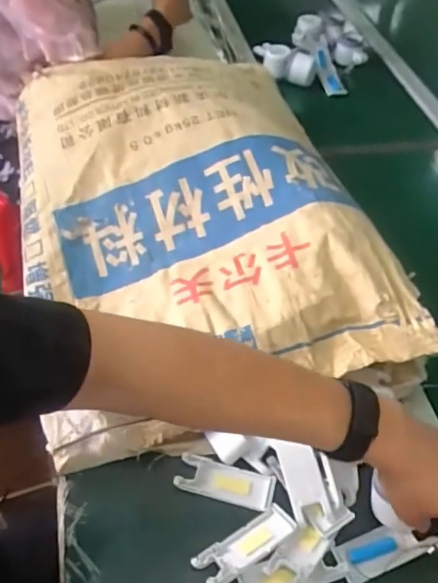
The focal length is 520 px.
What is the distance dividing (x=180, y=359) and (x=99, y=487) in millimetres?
266

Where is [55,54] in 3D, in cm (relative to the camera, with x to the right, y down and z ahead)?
(-33.7, -48.7, 112.4)

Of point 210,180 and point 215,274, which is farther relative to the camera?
point 210,180

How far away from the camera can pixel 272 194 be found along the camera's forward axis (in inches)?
27.50

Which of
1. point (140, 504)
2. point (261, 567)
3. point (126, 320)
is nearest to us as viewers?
point (126, 320)

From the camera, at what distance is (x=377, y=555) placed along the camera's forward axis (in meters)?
0.498

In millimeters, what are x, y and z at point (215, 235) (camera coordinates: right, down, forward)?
(-4, -74, 704)

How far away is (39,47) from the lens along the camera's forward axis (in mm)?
1135

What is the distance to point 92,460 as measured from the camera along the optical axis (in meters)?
0.549

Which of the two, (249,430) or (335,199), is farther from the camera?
(335,199)

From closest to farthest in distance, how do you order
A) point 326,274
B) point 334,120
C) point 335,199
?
point 326,274, point 335,199, point 334,120

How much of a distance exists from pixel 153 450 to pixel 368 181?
70.1 cm

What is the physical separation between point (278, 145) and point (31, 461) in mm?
582

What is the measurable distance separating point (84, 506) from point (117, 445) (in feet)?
0.235

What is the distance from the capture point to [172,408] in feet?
1.252

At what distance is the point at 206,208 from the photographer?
72.5cm

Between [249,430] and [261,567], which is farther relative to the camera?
[261,567]

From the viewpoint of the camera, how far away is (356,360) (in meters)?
0.573

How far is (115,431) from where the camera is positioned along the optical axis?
0.537 metres

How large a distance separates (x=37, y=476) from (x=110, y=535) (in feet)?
0.909

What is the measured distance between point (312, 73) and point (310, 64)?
0.019 metres

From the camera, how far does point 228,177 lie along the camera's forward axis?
2.385 ft

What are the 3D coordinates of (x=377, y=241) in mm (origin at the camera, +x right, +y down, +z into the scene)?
(201, -62, 666)
